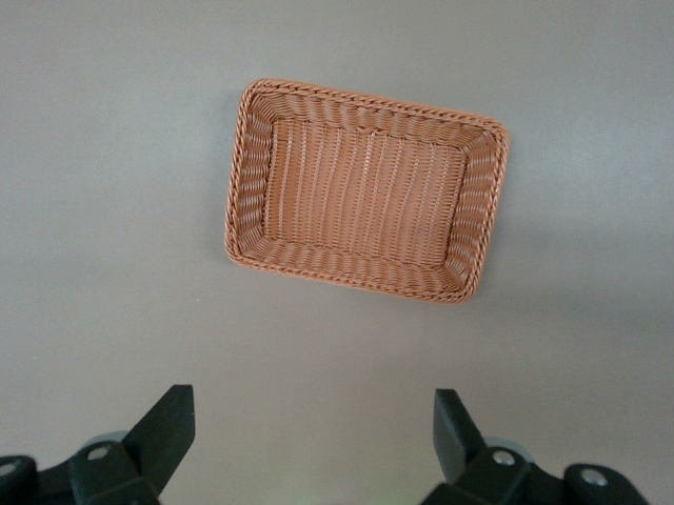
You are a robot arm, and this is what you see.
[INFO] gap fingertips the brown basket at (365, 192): 45 cm
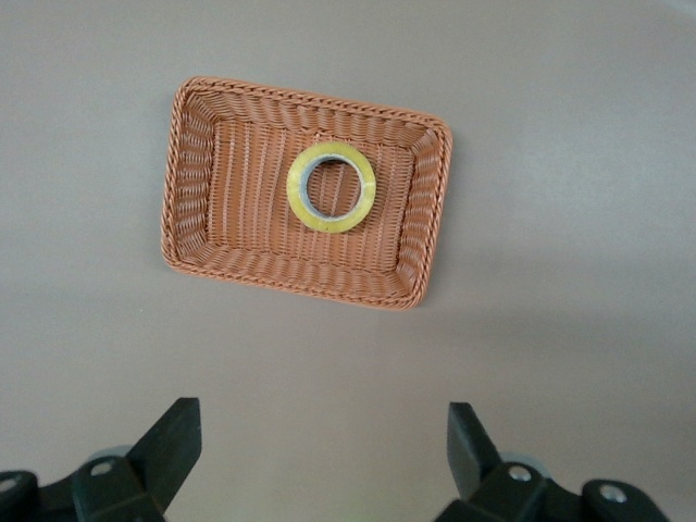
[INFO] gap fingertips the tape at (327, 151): 41 cm
